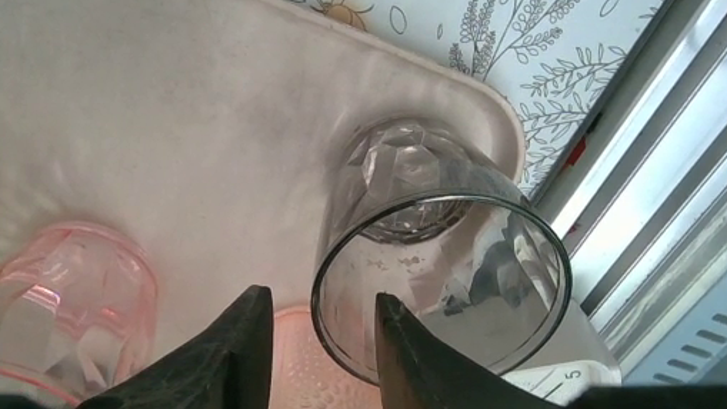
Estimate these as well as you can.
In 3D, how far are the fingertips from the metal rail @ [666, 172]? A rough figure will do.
Around 168 millimeters
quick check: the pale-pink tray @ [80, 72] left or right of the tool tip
Left
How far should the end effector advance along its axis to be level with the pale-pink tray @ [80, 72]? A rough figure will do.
Around 89 millimeters
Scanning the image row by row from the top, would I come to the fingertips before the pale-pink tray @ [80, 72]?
No
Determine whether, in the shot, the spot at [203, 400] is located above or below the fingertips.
Below
